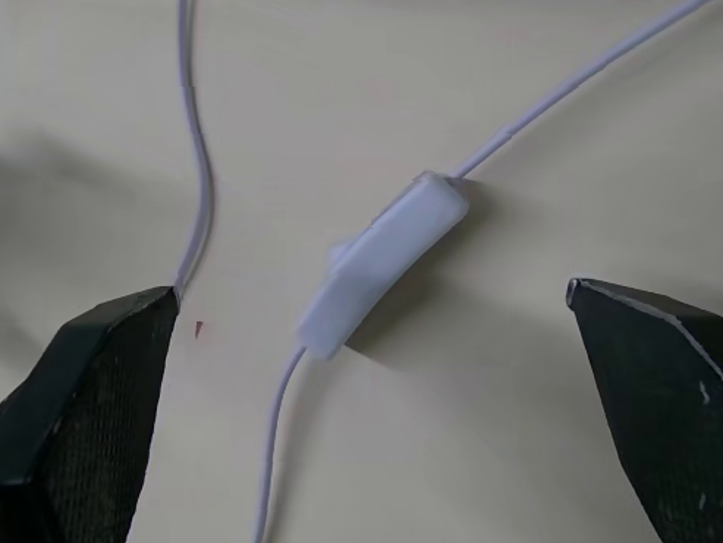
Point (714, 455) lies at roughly 7.0 cm from the camera.
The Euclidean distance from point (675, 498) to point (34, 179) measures 29.4 cm.
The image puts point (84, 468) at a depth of 6.2 cm.
